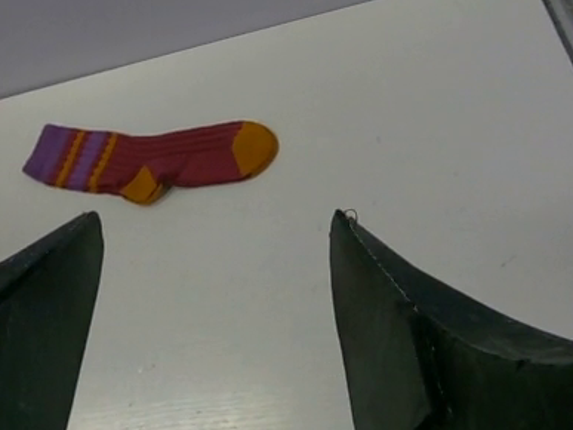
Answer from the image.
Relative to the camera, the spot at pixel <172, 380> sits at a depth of 58.8 centimetres.
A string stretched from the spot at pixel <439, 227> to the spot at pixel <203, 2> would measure 39.3 centimetres.
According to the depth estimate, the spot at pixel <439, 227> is 58.7 centimetres from the camera.
